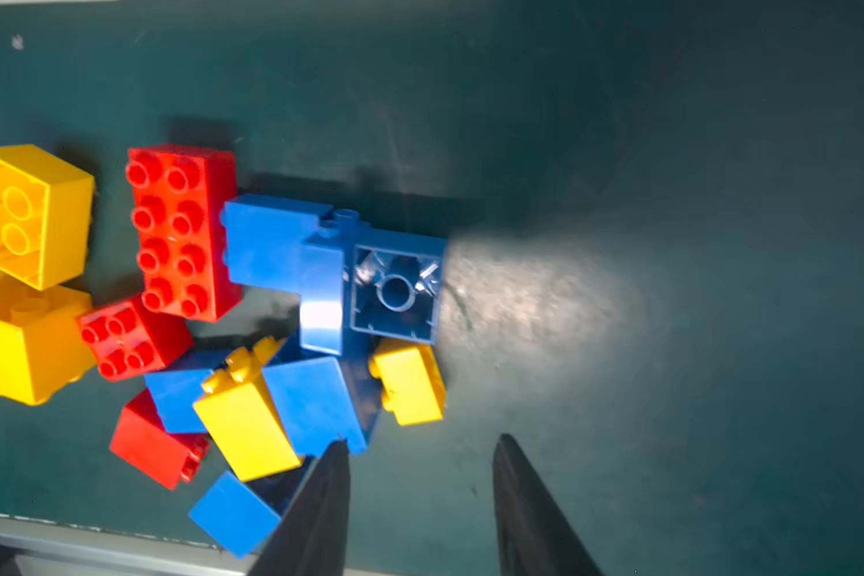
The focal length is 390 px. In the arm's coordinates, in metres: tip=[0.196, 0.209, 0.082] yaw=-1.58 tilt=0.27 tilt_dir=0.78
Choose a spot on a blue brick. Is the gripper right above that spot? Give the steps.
Blue brick: pixel (324, 388)
Spot straight below the gripper: (442, 319)
Gap right in the image ≈ -0.041 m
Gap up in the image ≈ -0.016 m
Image right, in the arm's axes = (cos(yaw), sin(yaw)) = (cos(-1.58), sin(-1.58)) = (-0.009, -1.000)
Image up, in the arm's axes = (-sin(yaw), cos(yaw)) = (1.000, -0.009)
Move = gap right · image right + gap up · image up = -0.041 · (-0.009, -1.000) + (-0.016) · (1.000, -0.009) = (-0.016, 0.041) m
New position = tip + move = (0.196, 0.209) + (-0.016, 0.041) = (0.180, 0.250) m
Distance to move = √((-0.016)² + 0.041²) = 0.044 m
Lined up (within 0.02 m)? 0.044 ≥ 0.02, so no
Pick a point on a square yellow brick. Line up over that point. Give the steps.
Square yellow brick: pixel (36, 191)
Spot straight below the gripper: (442, 319)
Gap right in the image ≈ -0.165 m
Gap up in the image ≈ 0.048 m
Image right, in the arm's axes = (cos(yaw), sin(yaw)) = (cos(-1.58), sin(-1.58)) = (-0.009, -1.000)
Image up, in the arm's axes = (-sin(yaw), cos(yaw)) = (1.000, -0.009)
Move = gap right · image right + gap up · image up = -0.165 · (-0.009, -1.000) + 0.048 · (1.000, -0.009) = (0.049, 0.165) m
New position = tip + move = (0.196, 0.209) + (0.049, 0.165) = (0.245, 0.374) m
Distance to move = √(0.049² + 0.165²) = 0.172 m
Lined up before moving (within 0.02 m)? 0.172 ≥ 0.02, so no
